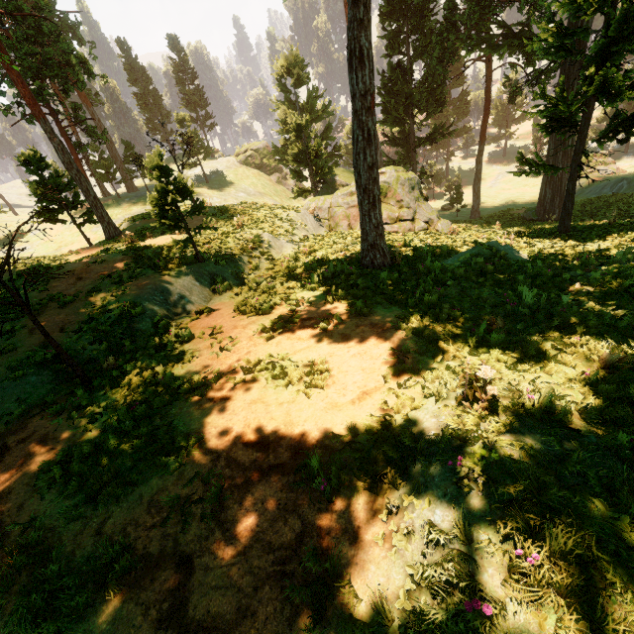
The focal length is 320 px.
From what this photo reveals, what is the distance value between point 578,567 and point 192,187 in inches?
461

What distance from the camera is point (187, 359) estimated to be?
24.5ft

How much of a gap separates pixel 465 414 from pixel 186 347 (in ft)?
21.7

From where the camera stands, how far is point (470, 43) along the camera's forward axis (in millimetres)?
24547

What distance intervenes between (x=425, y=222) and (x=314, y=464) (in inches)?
725

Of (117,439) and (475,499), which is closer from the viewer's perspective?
(475,499)

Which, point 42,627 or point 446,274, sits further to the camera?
point 446,274

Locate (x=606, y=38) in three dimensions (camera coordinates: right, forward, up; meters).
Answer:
(10.36, 11.34, 9.97)

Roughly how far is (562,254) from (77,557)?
51.2ft

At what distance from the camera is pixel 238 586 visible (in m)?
3.35

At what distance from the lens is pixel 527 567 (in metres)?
2.34

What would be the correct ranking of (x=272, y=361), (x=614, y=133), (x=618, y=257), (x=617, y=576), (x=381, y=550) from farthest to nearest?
1. (x=614, y=133)
2. (x=618, y=257)
3. (x=272, y=361)
4. (x=381, y=550)
5. (x=617, y=576)

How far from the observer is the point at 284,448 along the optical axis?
4.77m

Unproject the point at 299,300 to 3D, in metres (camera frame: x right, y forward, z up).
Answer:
(-0.52, 9.44, 0.49)

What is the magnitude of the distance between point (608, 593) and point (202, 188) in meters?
49.1

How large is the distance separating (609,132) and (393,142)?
973 inches

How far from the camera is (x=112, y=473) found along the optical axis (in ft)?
16.1

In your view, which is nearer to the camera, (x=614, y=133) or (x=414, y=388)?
(x=414, y=388)

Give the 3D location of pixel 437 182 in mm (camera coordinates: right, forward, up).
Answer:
(20301, 53469, 22641)

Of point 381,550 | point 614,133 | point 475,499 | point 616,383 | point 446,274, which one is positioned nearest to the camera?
point 475,499

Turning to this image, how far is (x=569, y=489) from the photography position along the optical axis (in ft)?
8.96

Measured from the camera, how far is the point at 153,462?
198 inches

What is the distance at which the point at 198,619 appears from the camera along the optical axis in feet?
10.4
